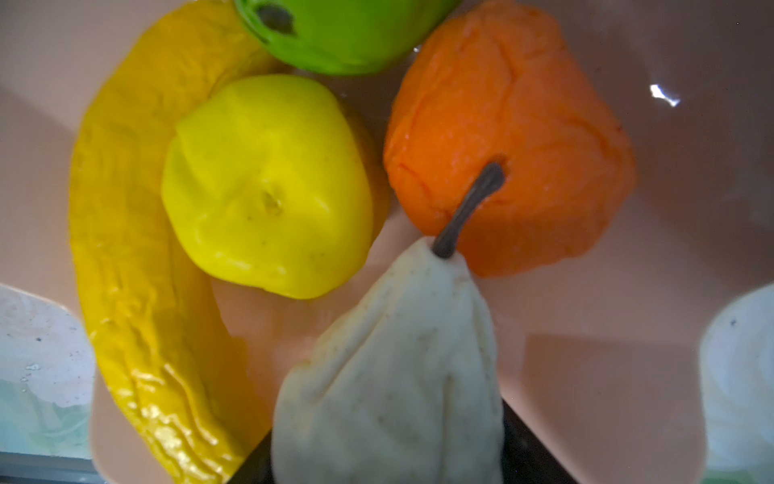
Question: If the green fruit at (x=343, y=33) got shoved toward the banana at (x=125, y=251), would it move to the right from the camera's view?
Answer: no

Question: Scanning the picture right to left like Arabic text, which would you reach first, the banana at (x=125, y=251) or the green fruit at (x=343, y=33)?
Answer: the green fruit

